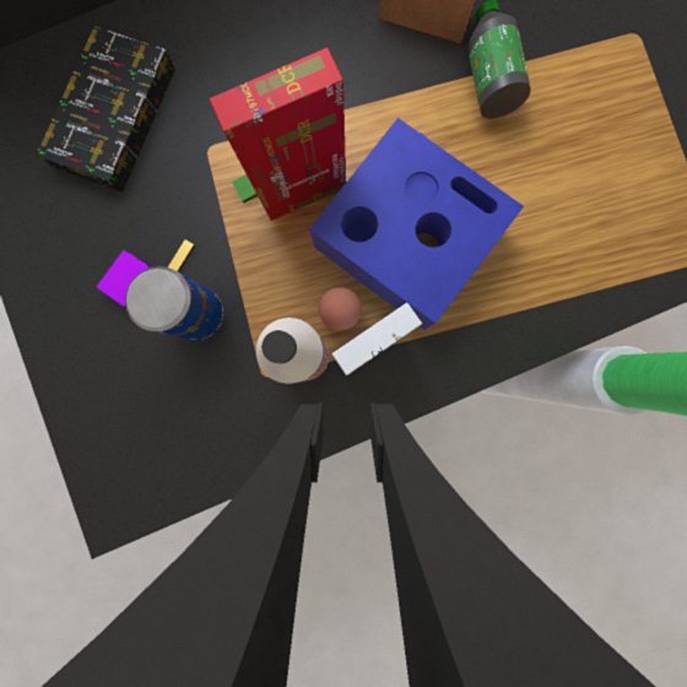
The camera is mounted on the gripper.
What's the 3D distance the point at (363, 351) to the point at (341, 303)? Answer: 10 cm
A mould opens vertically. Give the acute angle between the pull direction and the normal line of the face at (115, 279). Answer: 0°
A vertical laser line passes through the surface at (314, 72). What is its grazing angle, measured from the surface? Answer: 90°
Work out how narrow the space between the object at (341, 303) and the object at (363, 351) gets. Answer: 2 cm
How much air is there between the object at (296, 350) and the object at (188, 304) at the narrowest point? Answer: 9 cm
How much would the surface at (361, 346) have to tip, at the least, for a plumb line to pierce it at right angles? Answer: 0°
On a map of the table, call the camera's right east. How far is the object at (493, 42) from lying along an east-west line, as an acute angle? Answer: 81°
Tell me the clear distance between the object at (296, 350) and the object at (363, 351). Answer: 1 cm
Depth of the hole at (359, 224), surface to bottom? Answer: 5 cm
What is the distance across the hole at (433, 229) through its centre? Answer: 5 cm
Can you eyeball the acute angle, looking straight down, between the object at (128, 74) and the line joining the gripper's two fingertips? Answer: 70°
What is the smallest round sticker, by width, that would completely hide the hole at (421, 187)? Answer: 4 cm
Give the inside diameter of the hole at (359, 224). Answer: 5 cm
